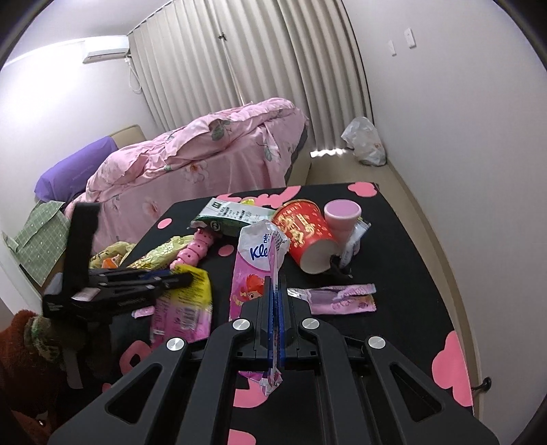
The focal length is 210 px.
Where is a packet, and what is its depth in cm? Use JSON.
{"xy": [235, 219], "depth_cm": 32.3}
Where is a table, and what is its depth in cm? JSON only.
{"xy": [403, 246], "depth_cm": 27.2}
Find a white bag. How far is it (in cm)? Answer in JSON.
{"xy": [365, 140], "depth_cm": 158.0}
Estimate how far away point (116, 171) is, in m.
0.692
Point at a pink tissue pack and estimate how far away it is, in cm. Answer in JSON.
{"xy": [254, 267], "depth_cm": 13.6}
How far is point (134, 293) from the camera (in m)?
0.145
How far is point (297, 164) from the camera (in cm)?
130.6
